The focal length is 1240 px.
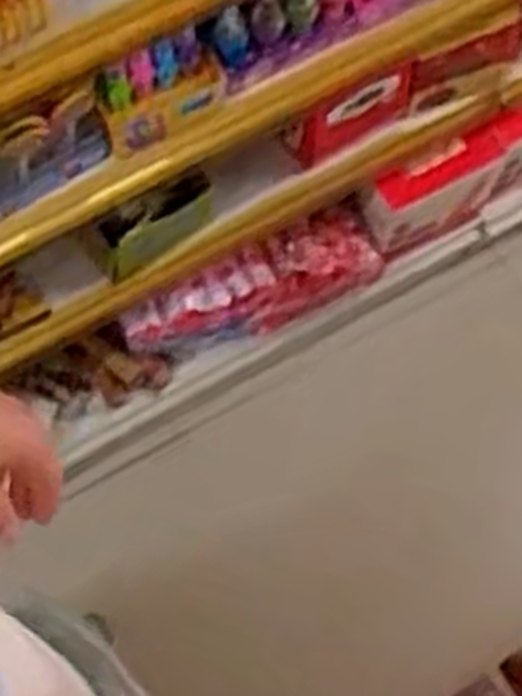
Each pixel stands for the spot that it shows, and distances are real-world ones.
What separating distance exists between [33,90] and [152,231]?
0.394 metres

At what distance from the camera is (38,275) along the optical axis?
1501mm

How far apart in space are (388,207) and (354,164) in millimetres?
81

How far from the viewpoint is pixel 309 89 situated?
142.4 centimetres

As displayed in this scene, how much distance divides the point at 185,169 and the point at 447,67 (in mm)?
421

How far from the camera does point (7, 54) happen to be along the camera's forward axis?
1.089 metres

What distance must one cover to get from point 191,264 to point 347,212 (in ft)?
0.919

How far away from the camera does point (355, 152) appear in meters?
1.692

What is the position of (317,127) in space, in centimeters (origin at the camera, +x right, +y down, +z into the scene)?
(6.8, -27.0, 153.5)

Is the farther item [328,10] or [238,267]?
[238,267]

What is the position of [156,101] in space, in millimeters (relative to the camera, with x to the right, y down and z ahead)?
(-110, -258, 1304)

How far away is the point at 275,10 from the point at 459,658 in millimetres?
1263

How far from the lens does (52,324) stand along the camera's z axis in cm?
156.4

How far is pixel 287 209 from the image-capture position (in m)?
1.663

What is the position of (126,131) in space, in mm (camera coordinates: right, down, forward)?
(-143, -229, 1313)

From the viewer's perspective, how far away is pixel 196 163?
4.737ft

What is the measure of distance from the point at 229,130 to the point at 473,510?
1.068 meters

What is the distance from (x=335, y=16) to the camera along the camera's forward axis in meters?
1.388

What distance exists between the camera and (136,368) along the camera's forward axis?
176.2 cm
